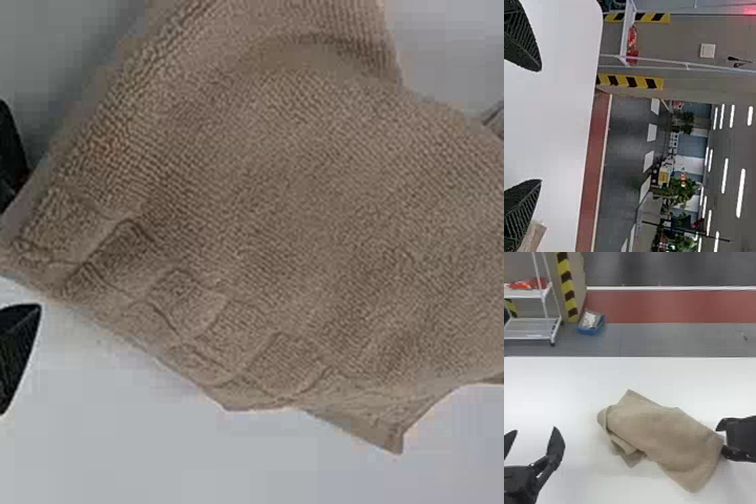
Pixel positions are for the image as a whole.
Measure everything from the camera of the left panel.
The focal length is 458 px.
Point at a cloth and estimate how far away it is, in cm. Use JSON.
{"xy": [61, 242], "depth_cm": 18.0}
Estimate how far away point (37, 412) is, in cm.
25.2
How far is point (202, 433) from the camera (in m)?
0.29
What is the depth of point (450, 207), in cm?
19.2
